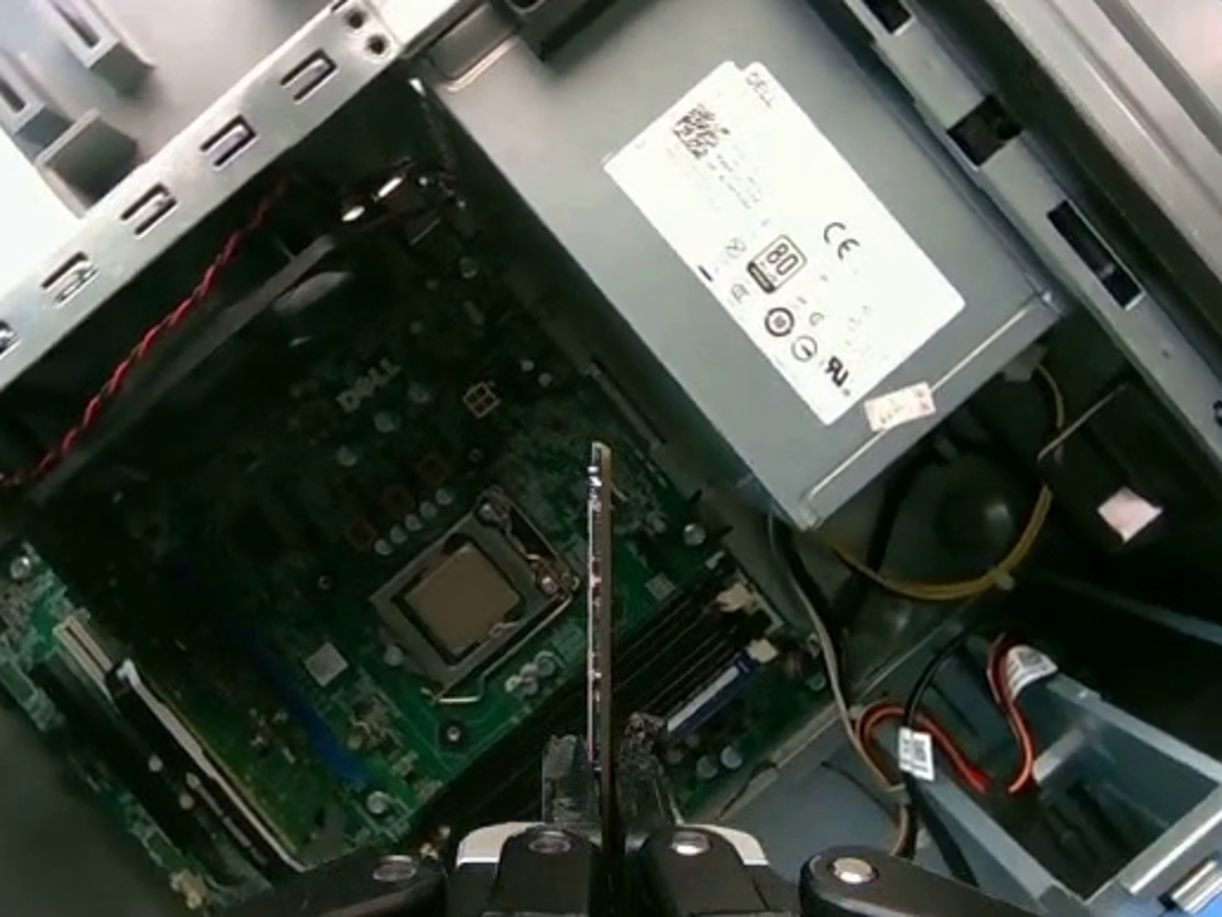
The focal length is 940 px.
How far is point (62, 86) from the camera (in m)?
0.36
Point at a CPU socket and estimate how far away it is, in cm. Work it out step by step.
Pixel: (479, 591)
Endpoints: (408, 653), (539, 536)
Apparent span = √((539 − 408)² + (653 − 536)²) = 176 px
Real span ≈ 6.5 cm
Distance from the camera = focal length × real span ÷ apparent span = 940 × 6.5 ÷ 176 = 34.7 cm
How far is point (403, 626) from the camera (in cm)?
35.0
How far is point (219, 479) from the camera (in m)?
0.35
